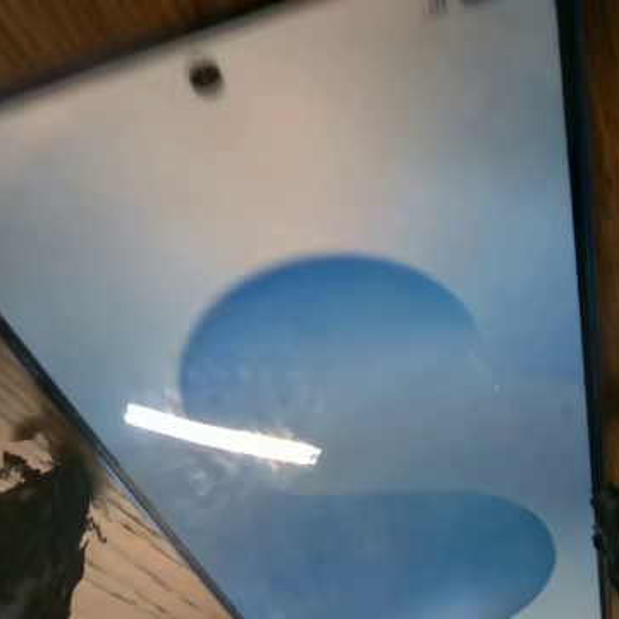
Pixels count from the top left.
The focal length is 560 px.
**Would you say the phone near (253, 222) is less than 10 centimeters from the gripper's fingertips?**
Yes

